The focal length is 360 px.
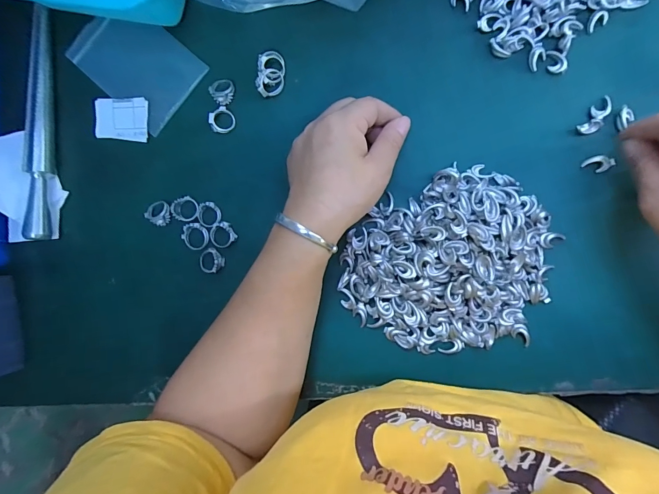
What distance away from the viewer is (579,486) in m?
0.164

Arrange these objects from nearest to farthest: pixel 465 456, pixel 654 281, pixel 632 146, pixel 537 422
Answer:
pixel 465 456 < pixel 537 422 < pixel 632 146 < pixel 654 281

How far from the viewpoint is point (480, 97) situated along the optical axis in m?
0.289

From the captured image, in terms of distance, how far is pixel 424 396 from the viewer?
0.224m

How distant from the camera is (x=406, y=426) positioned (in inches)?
7.72

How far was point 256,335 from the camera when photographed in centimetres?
25.2

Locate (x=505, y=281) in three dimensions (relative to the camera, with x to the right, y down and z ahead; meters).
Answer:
(0.133, 0.026, 0.270)

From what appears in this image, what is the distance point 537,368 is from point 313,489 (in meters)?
0.209

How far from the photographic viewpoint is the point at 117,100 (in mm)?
328

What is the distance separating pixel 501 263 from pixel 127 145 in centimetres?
33.5

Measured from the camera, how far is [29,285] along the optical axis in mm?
355

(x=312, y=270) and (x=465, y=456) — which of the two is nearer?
(x=465, y=456)

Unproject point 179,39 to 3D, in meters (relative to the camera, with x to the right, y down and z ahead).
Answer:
(-0.135, -0.187, 0.323)

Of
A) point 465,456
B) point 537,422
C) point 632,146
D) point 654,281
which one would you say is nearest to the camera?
point 465,456

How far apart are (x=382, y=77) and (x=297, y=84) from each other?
0.074m

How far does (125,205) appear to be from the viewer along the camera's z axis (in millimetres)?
331

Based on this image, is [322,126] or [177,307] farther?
[177,307]

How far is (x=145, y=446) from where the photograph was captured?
20.9 centimetres

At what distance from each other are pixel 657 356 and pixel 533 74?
0.237 m

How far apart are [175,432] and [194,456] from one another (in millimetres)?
19

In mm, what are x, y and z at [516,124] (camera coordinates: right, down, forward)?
(151, -99, 286)

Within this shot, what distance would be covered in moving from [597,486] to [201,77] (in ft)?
1.259

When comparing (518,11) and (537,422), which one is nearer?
(537,422)
